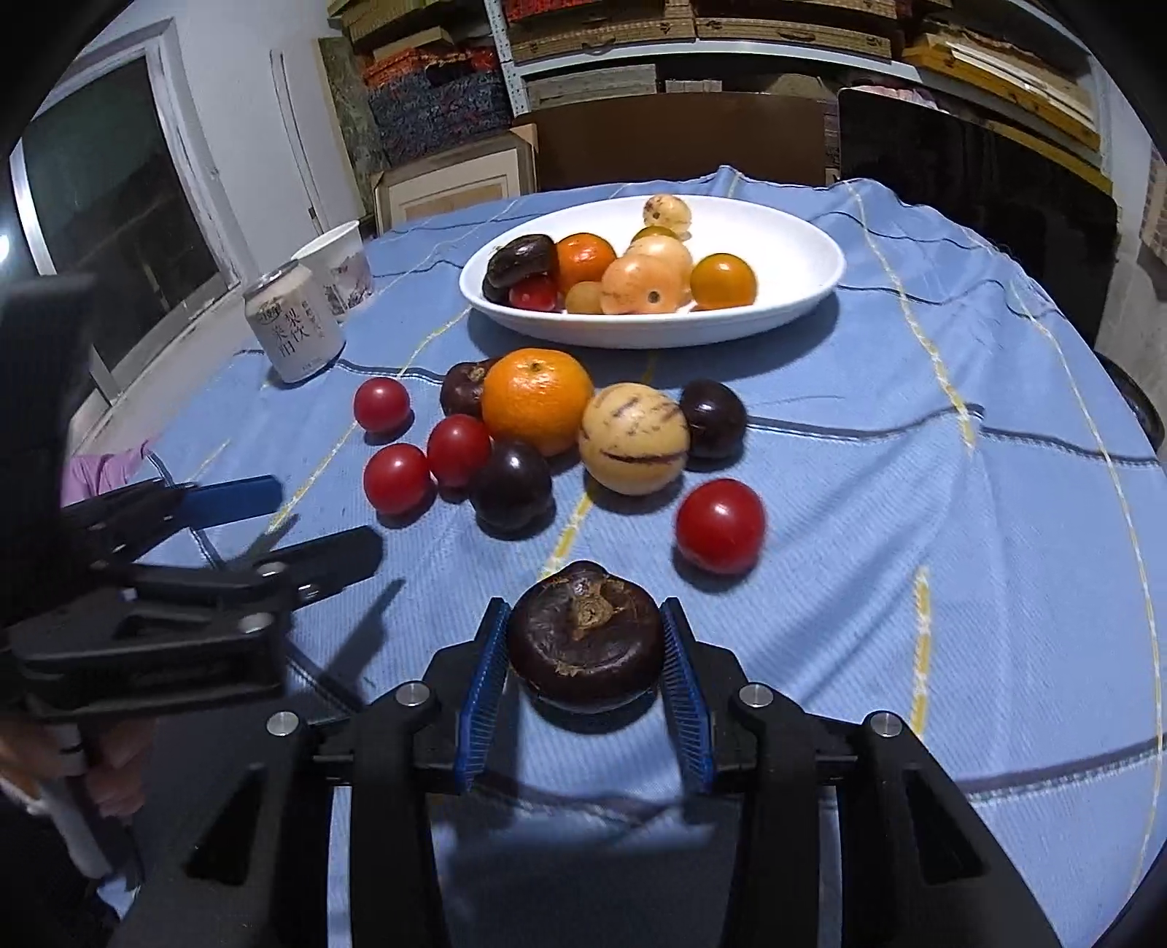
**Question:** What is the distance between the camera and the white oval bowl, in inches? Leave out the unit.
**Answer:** 10.4

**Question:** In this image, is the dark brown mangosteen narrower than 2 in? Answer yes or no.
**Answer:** yes

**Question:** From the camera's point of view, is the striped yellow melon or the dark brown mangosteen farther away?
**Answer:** striped yellow melon

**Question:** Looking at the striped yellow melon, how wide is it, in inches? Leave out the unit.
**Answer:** 1.5

